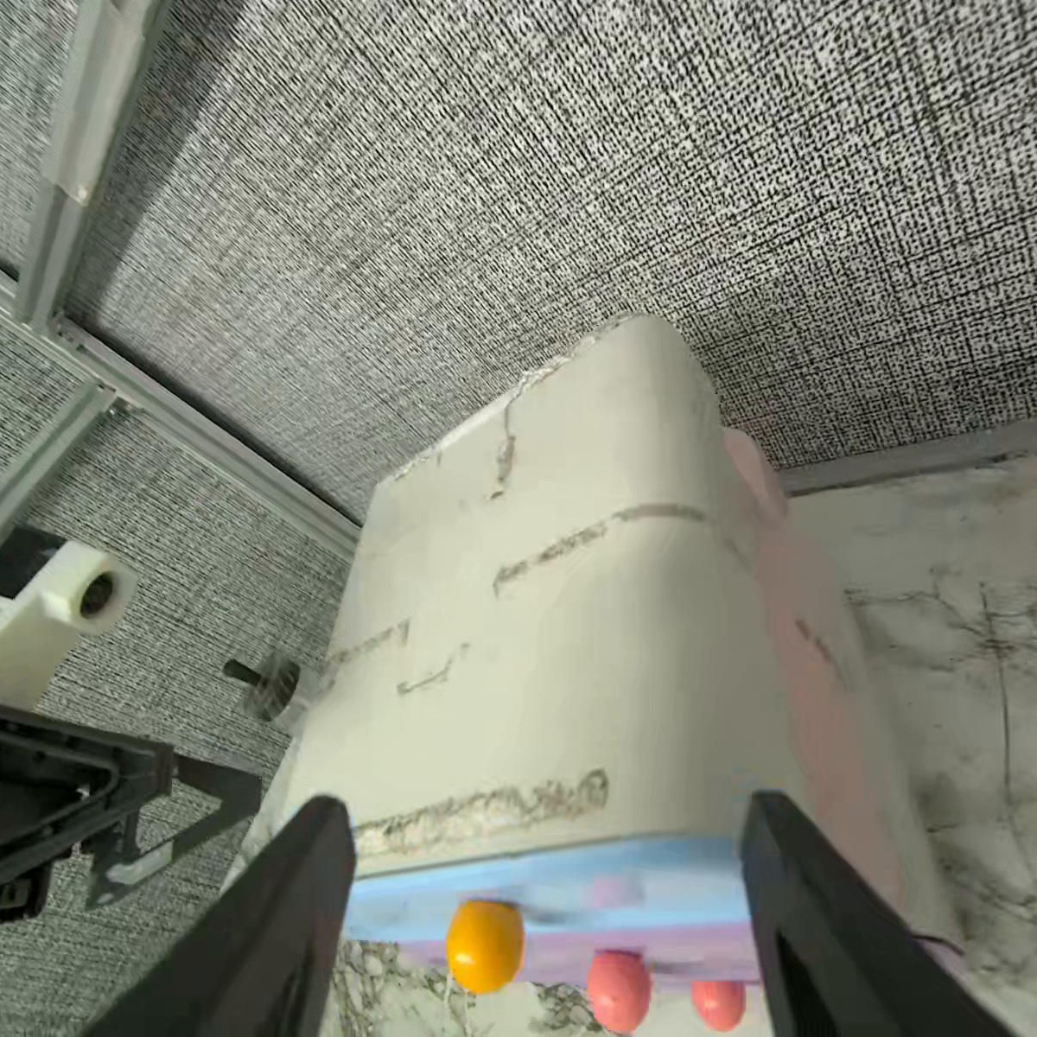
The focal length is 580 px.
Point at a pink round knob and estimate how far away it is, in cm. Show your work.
Pixel: (620, 984)
Endpoints: (588, 992), (651, 992)
Span in pixels = 651 − 588 = 63 px
Physical span ≈ 2.2 cm
Distance = focal length × physical span / span in pixels = 580 × 2.2 / 63 = 20.3 cm
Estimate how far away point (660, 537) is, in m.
0.173
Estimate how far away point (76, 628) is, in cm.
25.0
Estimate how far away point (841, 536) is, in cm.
38.8
